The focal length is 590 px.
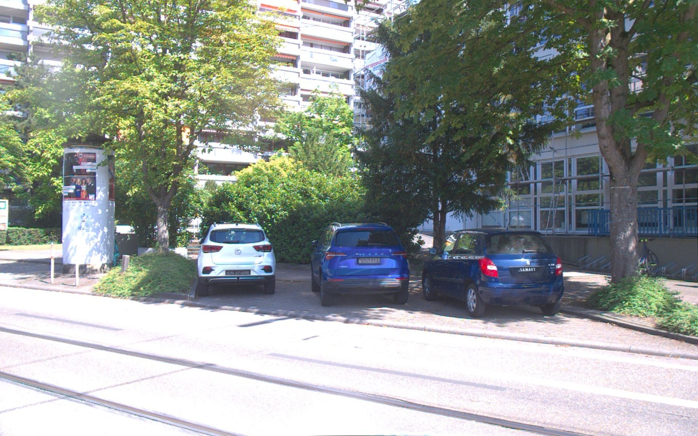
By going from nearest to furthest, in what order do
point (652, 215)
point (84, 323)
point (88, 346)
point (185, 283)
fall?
1. point (88, 346)
2. point (84, 323)
3. point (185, 283)
4. point (652, 215)

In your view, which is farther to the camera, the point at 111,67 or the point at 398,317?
the point at 111,67

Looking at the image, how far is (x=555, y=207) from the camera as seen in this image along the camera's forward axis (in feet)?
75.1

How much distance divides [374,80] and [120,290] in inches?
350

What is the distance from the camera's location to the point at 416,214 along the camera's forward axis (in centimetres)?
1742

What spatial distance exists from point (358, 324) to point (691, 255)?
12.4 m

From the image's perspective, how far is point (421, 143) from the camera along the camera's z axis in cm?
1570

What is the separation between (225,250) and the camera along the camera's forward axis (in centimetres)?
1308

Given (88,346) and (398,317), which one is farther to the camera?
(398,317)

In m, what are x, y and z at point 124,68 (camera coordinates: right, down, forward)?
(-6.48, -3.92, 16.52)

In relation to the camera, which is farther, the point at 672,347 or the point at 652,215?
the point at 652,215

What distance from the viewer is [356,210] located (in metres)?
19.9

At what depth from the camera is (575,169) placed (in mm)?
22992

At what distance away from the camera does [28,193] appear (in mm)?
39311

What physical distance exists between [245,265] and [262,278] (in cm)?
50

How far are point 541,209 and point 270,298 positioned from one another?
50.1 ft

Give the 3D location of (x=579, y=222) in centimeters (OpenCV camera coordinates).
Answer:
(890, 30, 2325)

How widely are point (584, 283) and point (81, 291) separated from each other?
12.9 m

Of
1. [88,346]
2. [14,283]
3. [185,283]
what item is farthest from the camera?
[14,283]

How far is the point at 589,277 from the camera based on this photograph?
663 inches

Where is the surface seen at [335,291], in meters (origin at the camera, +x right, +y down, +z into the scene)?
(-0.37, 1.41, 11.33)

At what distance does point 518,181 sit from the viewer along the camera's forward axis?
24.3m

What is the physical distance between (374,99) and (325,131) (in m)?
34.9
